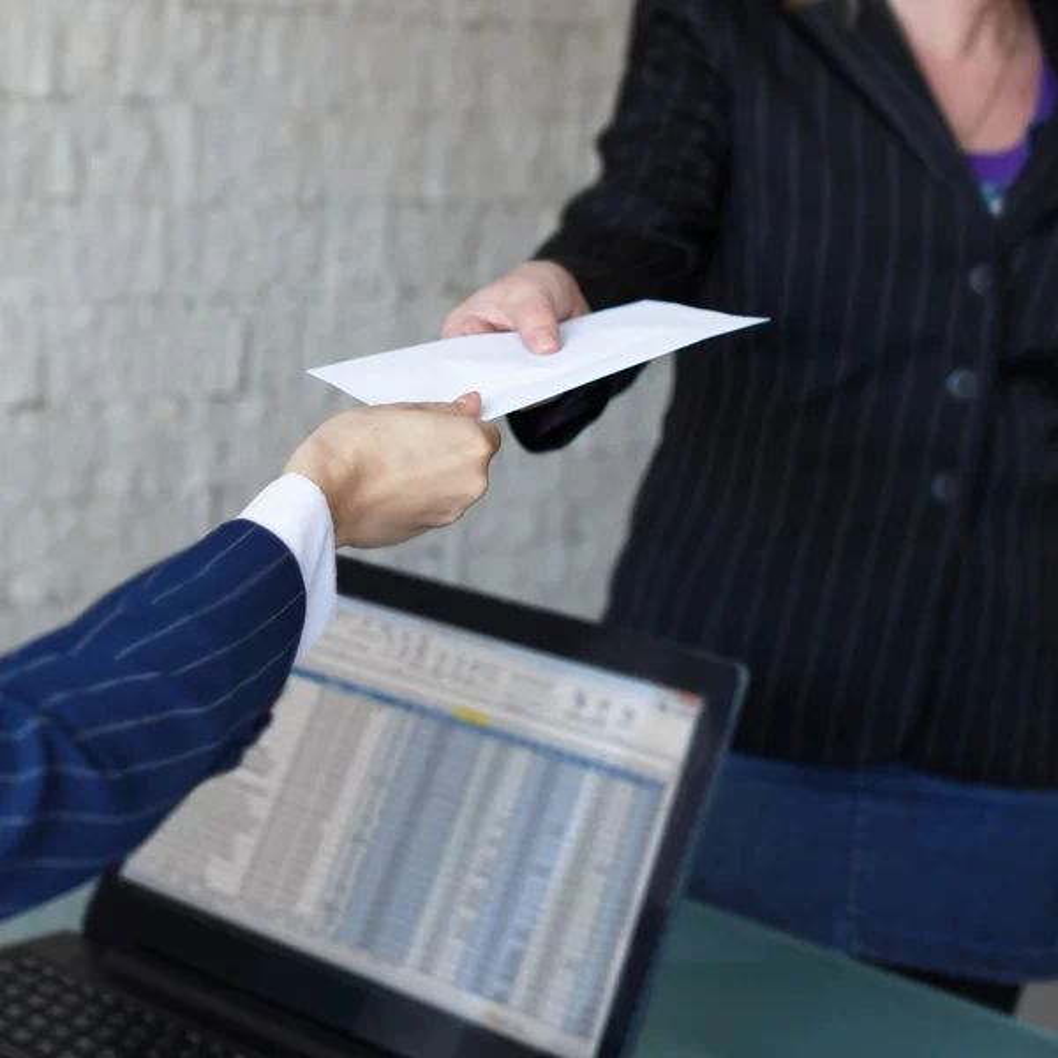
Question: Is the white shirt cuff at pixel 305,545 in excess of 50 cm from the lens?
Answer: yes

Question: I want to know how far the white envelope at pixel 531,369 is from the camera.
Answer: 116.1 cm

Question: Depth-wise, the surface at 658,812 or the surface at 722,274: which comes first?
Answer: the surface at 658,812

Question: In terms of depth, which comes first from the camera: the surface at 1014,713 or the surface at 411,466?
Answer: the surface at 411,466

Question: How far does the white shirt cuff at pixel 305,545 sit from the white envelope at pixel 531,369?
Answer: 18.7 cm

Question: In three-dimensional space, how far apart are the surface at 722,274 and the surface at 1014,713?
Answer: 32.4 cm

